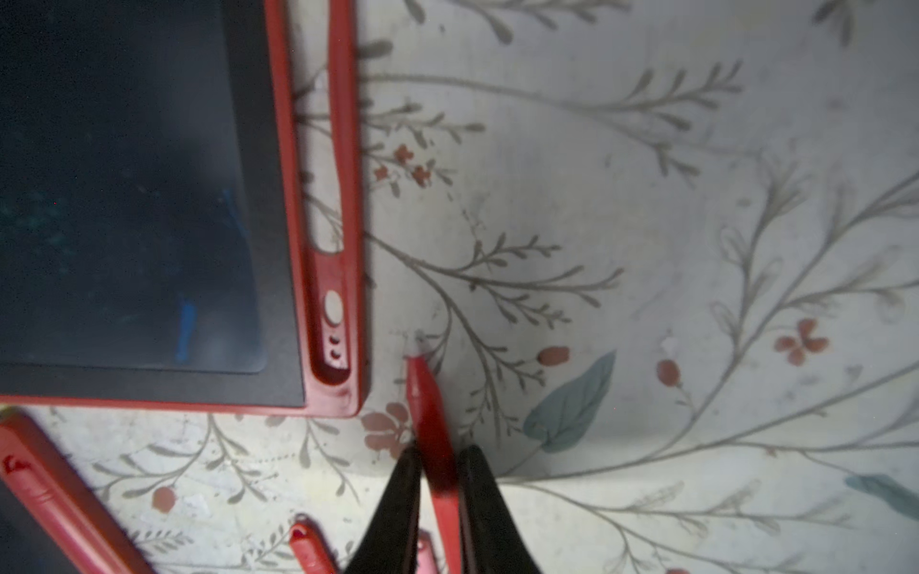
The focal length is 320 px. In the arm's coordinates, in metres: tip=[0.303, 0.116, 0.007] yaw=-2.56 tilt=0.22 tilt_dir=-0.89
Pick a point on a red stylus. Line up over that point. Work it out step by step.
Red stylus: pixel (426, 403)
Spot straight below the gripper: (447, 464)
Error right in the image ≈ -0.007 m
Error up in the image ≈ 0.021 m
Image right, in the arm's axes = (cos(yaw), sin(yaw)) = (cos(-2.56), sin(-2.56)) = (-0.836, -0.549)
Image up, in the arm's axes = (-sin(yaw), cos(yaw)) = (0.549, -0.836)
Move = error right × image right + error up × image up = -0.007 × (-0.836, -0.549) + 0.021 × (0.549, -0.836) = (0.017, -0.014) m
New position = tip + move = (0.303, 0.116) + (0.017, -0.014) = (0.320, 0.102) m
Length of the move = √(0.017² + (-0.014)²) = 0.022 m
Lined up before moving (within 0.02 m)? 0.022 ≥ 0.02, so no
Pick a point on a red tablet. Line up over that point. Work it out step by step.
Red tablet: pixel (167, 280)
Spot straight below the gripper: (447, 464)
Error right in the image ≈ -0.069 m
Error up in the image ≈ 0.053 m
Image right, in the arm's axes = (cos(yaw), sin(yaw)) = (cos(-2.56), sin(-2.56)) = (-0.836, -0.549)
Image up, in the arm's axes = (-sin(yaw), cos(yaw)) = (0.549, -0.836)
Move = error right × image right + error up × image up = -0.069 × (-0.836, -0.549) + 0.053 × (0.549, -0.836) = (0.087, -0.006) m
New position = tip + move = (0.303, 0.116) + (0.087, -0.006) = (0.390, 0.110) m
Length of the move = √(0.087² + (-0.006)²) = 0.087 m
Lined up before moving (within 0.02 m)? 0.087 ≥ 0.02, so no
